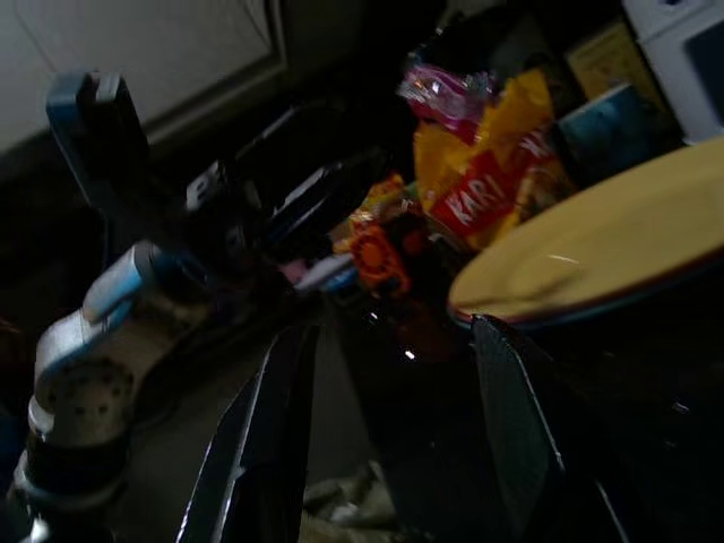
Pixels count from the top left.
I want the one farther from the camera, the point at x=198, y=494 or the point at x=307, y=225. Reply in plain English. The farther one is the point at x=307, y=225.
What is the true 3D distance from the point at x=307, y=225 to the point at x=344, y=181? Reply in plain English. They're about 1.2in apart.
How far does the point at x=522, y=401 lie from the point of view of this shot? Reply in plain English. Roughly 3.0in.
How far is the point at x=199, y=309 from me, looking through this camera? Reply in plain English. About 11.0in from the camera.
